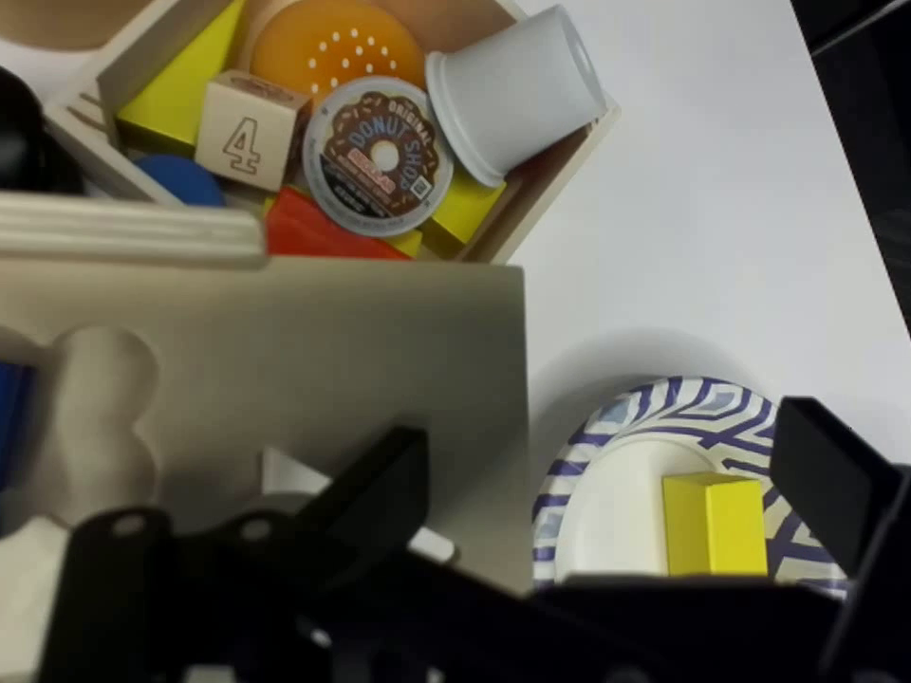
The estimated width of the lid at (377,157) is 5 cm.
Of the patterned plate and the lid at (377,157), the shallower in depth is the lid.
